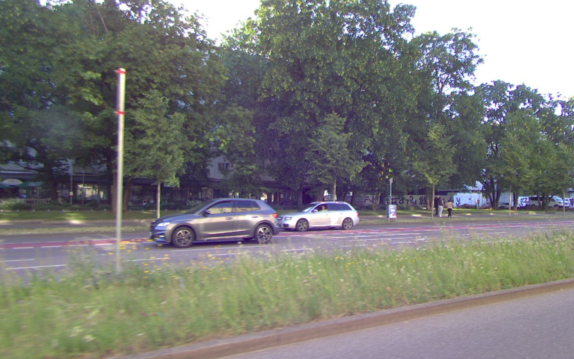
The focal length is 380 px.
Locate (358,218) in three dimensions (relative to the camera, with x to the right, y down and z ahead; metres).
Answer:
(3.78, 1.99, 19.90)

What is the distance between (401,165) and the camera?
3257 centimetres

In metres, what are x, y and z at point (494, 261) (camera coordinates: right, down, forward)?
(3.37, 1.27, 5.94)

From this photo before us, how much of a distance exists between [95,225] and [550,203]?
179ft

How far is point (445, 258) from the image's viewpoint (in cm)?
691

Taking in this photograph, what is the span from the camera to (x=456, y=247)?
7127 millimetres

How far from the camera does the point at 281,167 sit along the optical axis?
1269 inches

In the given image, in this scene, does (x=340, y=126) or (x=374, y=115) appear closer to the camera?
(x=374, y=115)

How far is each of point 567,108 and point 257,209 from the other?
4820cm

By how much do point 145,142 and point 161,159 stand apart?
195cm

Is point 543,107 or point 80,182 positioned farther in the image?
point 80,182

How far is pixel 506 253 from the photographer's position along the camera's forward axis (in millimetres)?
7703

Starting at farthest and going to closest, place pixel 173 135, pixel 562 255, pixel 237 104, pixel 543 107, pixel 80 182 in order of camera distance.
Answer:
pixel 80 182, pixel 543 107, pixel 237 104, pixel 173 135, pixel 562 255

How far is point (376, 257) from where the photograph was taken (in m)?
6.68

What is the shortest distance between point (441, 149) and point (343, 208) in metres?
12.6

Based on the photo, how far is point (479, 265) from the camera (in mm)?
6038

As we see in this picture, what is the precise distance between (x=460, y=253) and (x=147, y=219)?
63.4ft

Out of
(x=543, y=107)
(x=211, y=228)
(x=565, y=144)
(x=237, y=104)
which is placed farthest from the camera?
(x=543, y=107)

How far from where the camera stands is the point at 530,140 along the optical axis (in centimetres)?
4421

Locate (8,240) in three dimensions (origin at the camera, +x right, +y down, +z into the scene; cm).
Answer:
(-879, 187, 1259)

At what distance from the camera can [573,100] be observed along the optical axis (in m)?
48.4

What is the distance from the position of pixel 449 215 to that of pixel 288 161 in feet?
44.6

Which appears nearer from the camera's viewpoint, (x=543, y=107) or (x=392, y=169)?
(x=392, y=169)
